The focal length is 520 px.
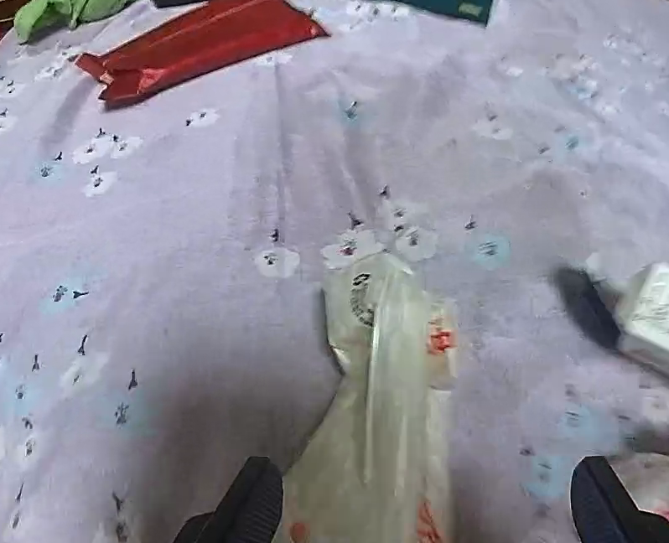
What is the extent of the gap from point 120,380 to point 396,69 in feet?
0.871

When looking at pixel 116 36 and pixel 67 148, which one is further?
pixel 116 36

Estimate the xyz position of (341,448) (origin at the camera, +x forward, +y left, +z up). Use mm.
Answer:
(160, -1, -57)

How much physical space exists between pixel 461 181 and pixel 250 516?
0.716 ft

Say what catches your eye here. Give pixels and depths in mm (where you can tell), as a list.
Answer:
- lilac flowered tablecloth (180,276): 228 mm
- crumpled clear plastic bag (383,432)
- red pouch (204,48): 329 mm

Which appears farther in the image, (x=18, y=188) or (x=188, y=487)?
(x=18, y=188)

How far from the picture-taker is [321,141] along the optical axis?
0.942 ft

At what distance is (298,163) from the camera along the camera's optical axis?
0.274m

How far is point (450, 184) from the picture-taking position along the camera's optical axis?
0.267 meters

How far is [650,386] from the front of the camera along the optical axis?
0.195 m

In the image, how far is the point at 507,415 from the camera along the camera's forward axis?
18.8 centimetres

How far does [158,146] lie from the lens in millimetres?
285

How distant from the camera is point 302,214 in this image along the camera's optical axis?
0.824 ft

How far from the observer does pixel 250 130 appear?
293 millimetres

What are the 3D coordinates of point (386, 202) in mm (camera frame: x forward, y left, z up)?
(257, -25, 35)

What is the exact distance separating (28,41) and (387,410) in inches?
17.86

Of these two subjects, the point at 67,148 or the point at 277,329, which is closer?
the point at 277,329

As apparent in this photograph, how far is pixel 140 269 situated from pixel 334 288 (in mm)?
94
